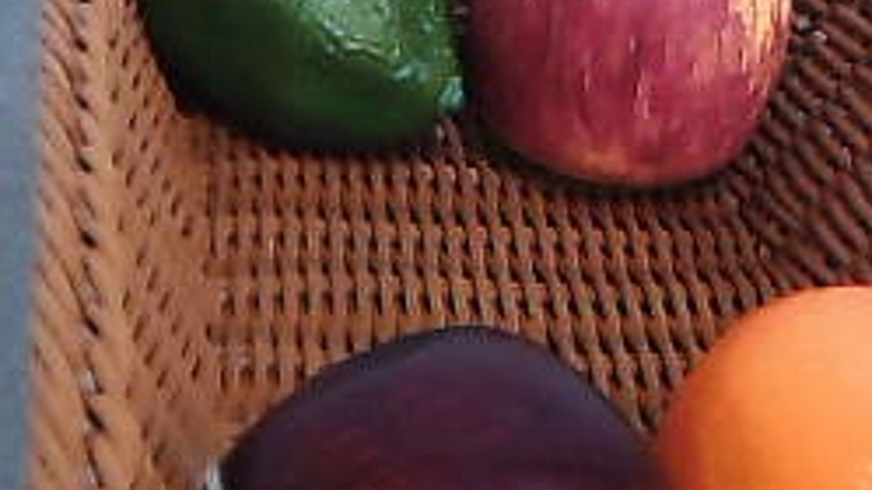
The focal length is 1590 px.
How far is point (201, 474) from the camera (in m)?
0.27
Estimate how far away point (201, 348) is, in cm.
30.0
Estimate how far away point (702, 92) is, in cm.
34.0
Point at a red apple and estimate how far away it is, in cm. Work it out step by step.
Position in the image: (635, 1)
Edge pixels: (476, 14), (782, 48)
Apparent span = √((782 - 476)² + (48 - 14)²) = 308 px
Real span ≈ 6.6 cm
Distance from the camera = focal length · real span / apparent span = 1590 · 6.6 / 308 = 34.1 cm
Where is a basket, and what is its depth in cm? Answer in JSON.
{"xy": [215, 264], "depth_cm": 33.6}
